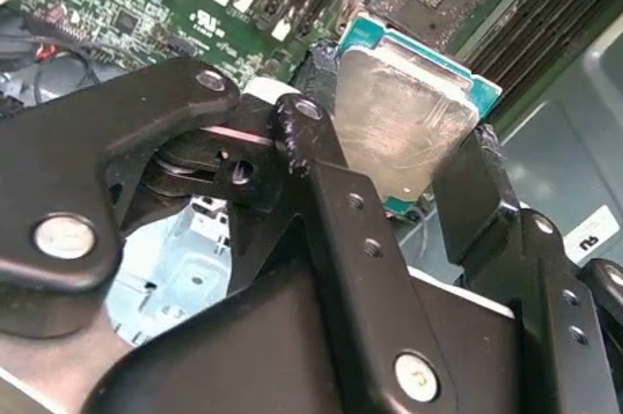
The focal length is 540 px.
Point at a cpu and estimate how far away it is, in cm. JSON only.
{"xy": [404, 111], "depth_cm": 14.5}
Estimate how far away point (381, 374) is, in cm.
5.9
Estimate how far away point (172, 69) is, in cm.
10.0
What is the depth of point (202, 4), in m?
0.293
